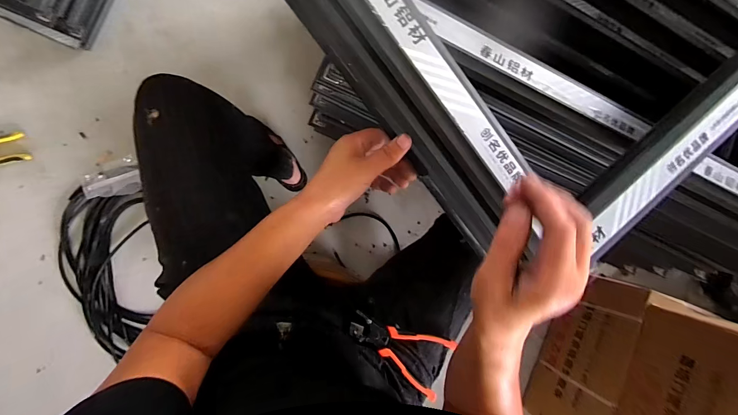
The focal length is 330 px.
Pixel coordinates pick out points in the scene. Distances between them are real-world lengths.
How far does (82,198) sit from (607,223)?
1.090m

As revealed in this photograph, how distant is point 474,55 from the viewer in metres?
0.387

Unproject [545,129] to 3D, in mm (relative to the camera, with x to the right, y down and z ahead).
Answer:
(246, -109, 468)

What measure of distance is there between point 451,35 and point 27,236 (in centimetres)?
108.9

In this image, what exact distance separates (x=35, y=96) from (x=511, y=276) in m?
1.170

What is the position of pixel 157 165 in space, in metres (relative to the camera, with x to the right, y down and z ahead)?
(-0.294, -0.058, 0.455)

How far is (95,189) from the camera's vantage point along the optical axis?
84.9 centimetres

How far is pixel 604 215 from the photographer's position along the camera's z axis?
0.327 m

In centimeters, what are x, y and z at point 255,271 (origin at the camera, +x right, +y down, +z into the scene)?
(-11.6, 6.5, 33.6)

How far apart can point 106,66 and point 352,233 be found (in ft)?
2.621

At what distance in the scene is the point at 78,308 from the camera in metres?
0.849

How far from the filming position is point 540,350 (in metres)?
1.067

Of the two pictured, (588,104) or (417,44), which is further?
(588,104)

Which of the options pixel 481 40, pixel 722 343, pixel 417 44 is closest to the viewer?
pixel 417 44

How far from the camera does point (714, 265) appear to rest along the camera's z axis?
660mm

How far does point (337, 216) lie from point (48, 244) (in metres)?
0.920

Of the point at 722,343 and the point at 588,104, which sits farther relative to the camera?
the point at 722,343

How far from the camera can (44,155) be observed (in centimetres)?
83.4

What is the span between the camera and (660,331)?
83.1 cm

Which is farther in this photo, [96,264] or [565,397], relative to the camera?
[565,397]

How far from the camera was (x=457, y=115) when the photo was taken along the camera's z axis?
29.8cm

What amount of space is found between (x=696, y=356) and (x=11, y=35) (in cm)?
176.3

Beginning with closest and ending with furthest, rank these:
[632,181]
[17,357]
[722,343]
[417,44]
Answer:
[417,44]
[632,181]
[722,343]
[17,357]
